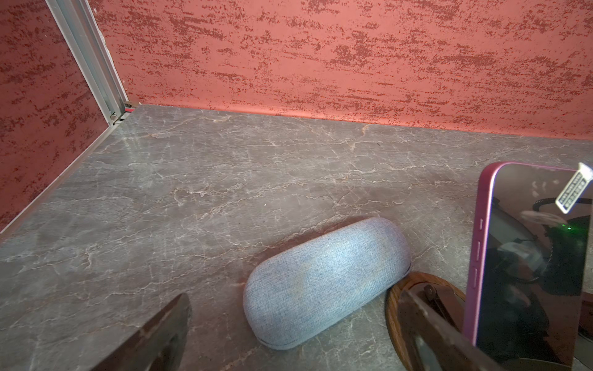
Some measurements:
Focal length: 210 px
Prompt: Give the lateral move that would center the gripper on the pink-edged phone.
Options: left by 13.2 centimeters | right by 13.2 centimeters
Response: right by 13.2 centimeters

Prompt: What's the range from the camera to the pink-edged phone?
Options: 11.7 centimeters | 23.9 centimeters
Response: 11.7 centimeters

